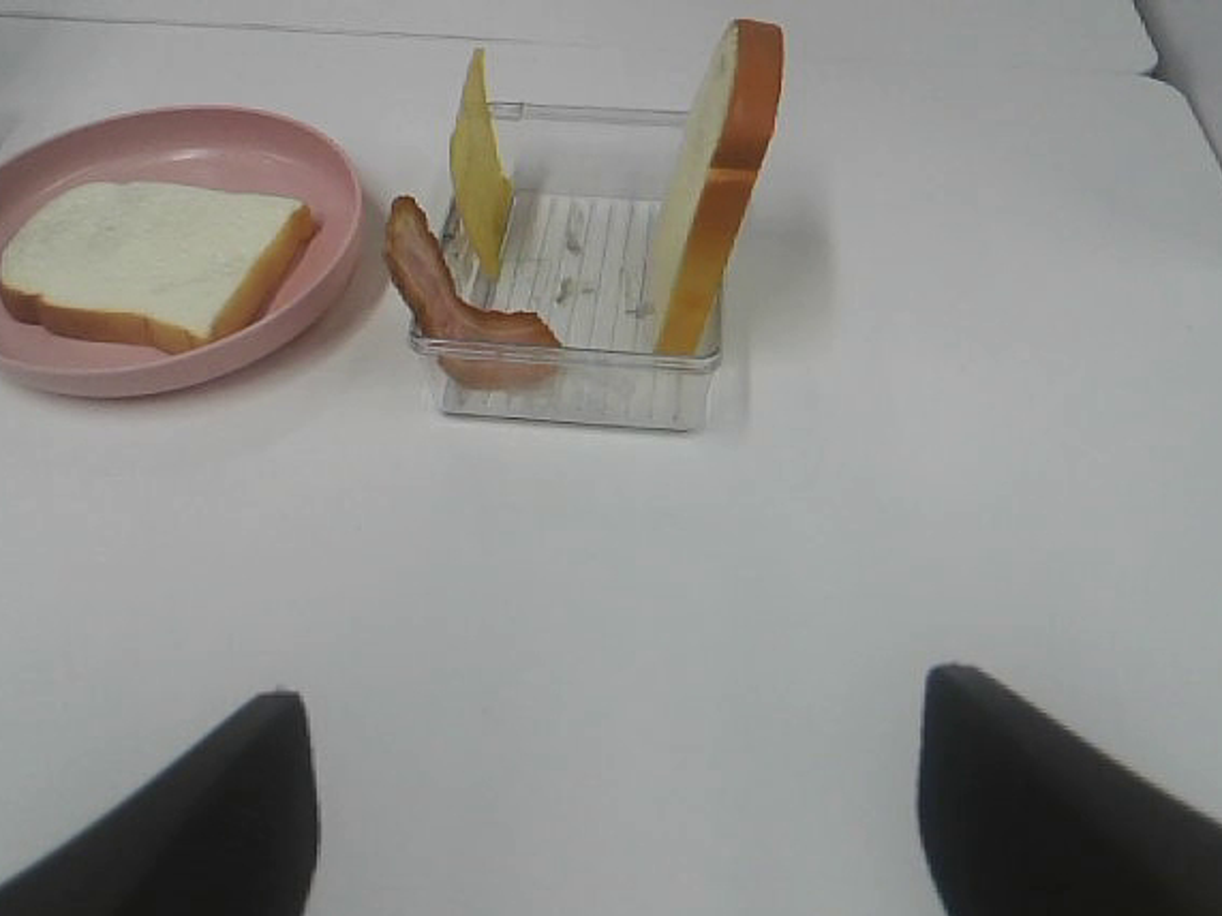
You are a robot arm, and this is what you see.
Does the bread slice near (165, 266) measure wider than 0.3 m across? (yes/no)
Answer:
No.
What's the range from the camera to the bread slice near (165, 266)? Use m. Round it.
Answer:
0.51 m.
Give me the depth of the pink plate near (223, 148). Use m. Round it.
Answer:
0.60 m.
